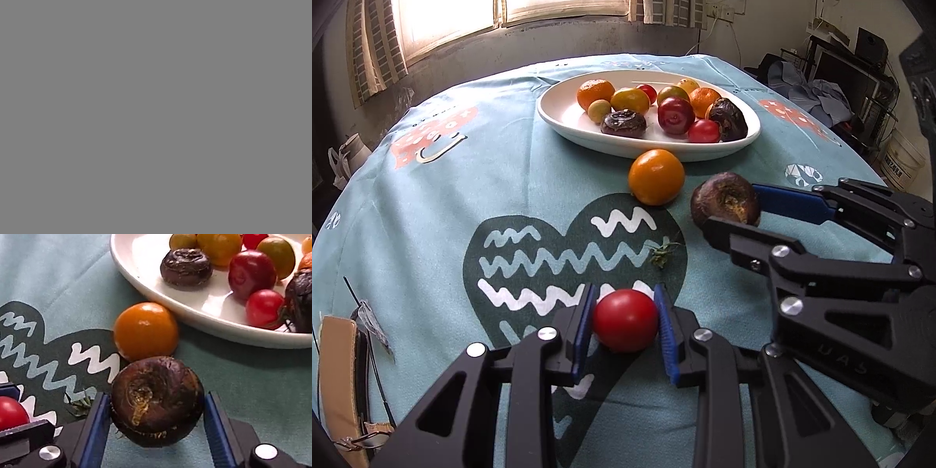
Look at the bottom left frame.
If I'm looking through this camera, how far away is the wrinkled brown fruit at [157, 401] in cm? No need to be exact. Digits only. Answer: 11
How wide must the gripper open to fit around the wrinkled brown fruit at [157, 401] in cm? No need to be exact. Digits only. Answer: 4
